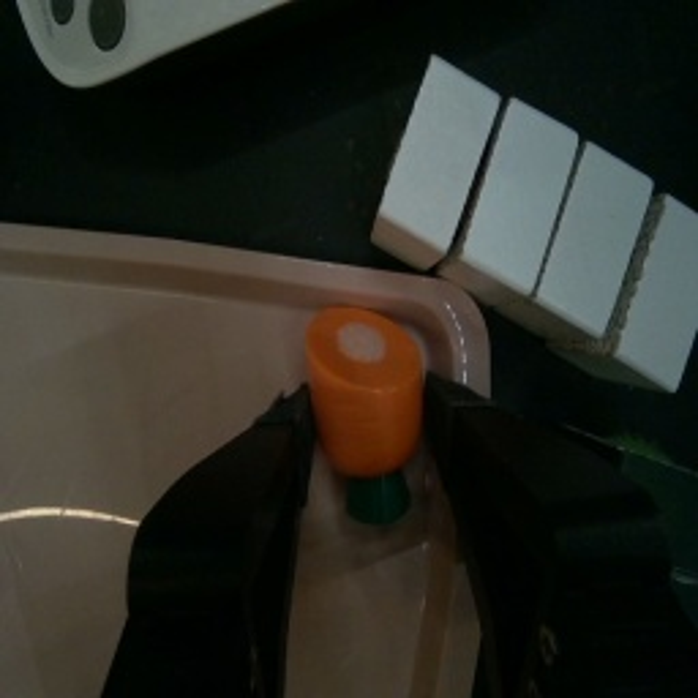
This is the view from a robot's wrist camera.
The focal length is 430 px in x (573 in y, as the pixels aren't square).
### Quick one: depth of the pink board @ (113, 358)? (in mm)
144

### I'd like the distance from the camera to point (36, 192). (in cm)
14.5

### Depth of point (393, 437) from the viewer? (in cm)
12.5

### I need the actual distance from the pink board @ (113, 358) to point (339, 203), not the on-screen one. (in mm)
86

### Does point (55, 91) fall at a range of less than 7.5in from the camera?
Yes

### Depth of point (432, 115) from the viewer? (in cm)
11.6

